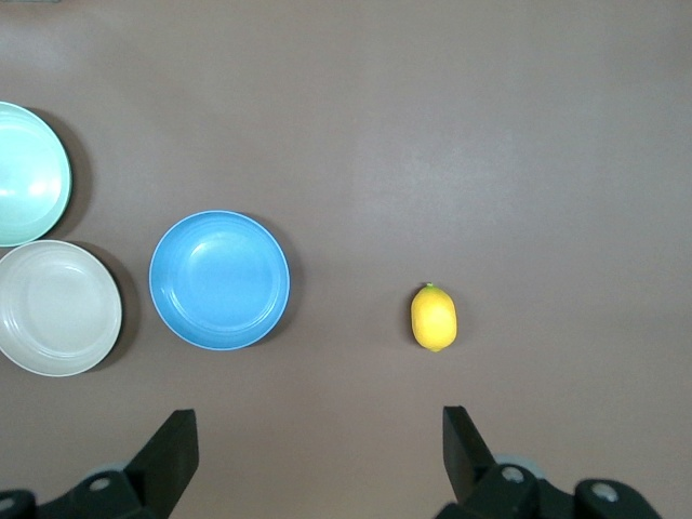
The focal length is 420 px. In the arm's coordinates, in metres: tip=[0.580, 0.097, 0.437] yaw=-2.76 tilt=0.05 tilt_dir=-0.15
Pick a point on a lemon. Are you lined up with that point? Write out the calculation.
Lemon: at (433, 318)
Spot straight below the gripper: (352, 275)
Offset right in the image ≈ 0.104 m
Offset up in the image ≈ -0.049 m
Image right, in the arm's axes = (cos(yaw), sin(yaw)) = (cos(-2.76), sin(-2.76)) = (-0.928, -0.372)
Image up, in the arm's axes = (-sin(yaw), cos(yaw)) = (0.372, -0.928)
Move = offset right * image right + offset up * image up = 0.104 * (-0.928, -0.372) + (-0.049) * (0.372, -0.928) = (-0.115, 0.007) m
New position = tip + move = (0.580, 0.097) + (-0.115, 0.007) = (0.465, 0.104) m
Length of the move = sqrt((-0.115)^2 + 0.007^2) = 0.115 m
Lined up (within 0.02 m)? 0.115 >= 0.02, so no
